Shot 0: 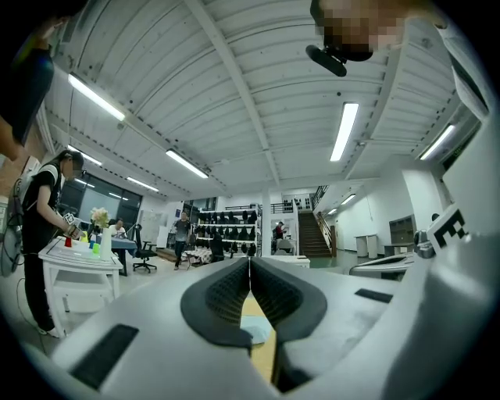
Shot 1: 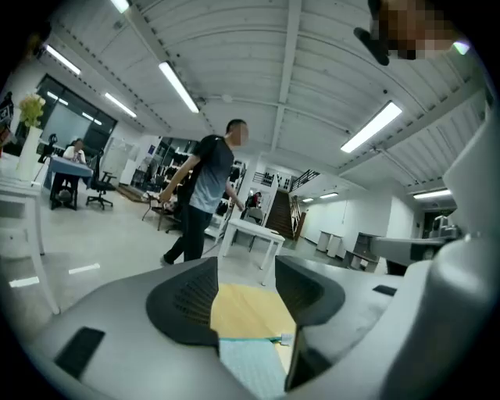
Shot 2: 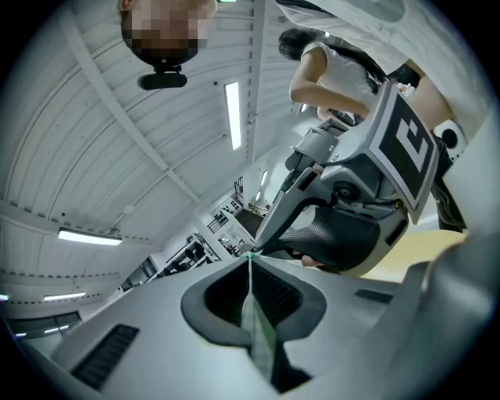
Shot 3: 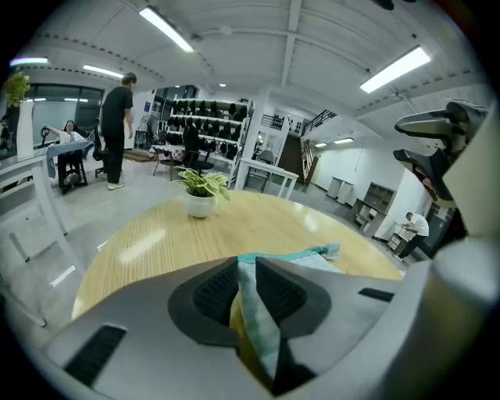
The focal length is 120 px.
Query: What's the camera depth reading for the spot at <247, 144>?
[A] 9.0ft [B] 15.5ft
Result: A
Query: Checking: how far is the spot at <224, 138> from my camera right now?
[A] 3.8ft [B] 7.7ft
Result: B
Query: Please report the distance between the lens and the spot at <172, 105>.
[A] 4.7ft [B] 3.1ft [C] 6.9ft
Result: C
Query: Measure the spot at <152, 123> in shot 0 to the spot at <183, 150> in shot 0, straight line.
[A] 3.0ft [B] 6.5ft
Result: A
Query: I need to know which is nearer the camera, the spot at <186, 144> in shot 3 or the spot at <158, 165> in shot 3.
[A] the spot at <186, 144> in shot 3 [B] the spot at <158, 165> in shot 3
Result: A
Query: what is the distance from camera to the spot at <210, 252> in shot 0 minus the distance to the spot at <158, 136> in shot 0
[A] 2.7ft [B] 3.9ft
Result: A
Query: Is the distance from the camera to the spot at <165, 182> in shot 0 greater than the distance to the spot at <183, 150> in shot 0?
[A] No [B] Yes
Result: B
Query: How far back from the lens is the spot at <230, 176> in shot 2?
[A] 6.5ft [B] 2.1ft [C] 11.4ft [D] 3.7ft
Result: C
